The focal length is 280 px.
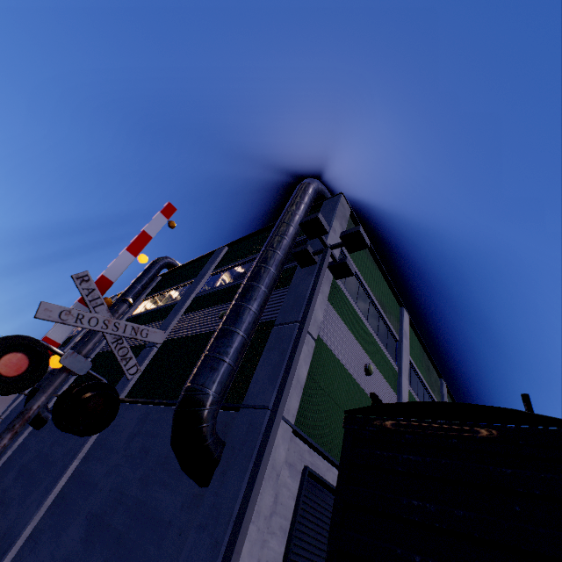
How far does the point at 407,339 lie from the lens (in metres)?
15.6

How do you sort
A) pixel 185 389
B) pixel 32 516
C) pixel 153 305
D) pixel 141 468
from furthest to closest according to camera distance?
pixel 153 305 > pixel 32 516 > pixel 141 468 > pixel 185 389

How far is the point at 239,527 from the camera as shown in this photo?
4.21 meters

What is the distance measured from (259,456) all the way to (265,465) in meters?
0.18

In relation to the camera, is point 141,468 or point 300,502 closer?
point 300,502

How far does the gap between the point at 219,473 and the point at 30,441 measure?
13949mm

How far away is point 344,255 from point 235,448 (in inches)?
336

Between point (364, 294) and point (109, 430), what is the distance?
455 inches

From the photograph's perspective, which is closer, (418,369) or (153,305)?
(418,369)

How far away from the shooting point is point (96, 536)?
22.5 ft

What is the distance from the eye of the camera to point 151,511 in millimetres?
6430

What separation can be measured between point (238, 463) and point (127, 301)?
154 inches

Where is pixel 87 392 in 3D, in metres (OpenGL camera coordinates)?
(-2.92, -1.69, -4.23)

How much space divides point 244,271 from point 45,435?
12.0 m

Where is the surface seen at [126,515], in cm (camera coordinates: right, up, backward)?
(-374, -566, -677)

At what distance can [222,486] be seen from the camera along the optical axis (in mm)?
5594

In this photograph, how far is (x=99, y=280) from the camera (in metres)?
4.91

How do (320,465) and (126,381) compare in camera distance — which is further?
(126,381)

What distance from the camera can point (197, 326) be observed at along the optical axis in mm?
12102

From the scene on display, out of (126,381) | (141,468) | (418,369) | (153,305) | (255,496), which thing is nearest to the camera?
(255,496)

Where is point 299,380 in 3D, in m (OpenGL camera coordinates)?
(0.47, -2.60, -7.33)

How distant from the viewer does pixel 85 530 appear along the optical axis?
23.6 feet

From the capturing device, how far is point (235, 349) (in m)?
7.11
